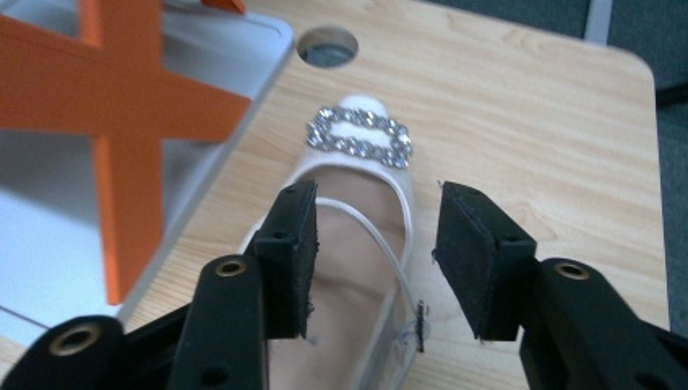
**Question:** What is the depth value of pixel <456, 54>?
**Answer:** 28.3 centimetres

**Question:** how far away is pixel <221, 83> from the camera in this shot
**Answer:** 25.2 centimetres

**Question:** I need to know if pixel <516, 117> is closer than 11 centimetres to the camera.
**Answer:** No

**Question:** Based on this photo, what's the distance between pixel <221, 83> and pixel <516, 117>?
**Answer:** 21.5 centimetres

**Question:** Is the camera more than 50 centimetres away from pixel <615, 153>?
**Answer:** No

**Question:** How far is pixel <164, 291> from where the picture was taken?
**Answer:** 19.3 centimetres

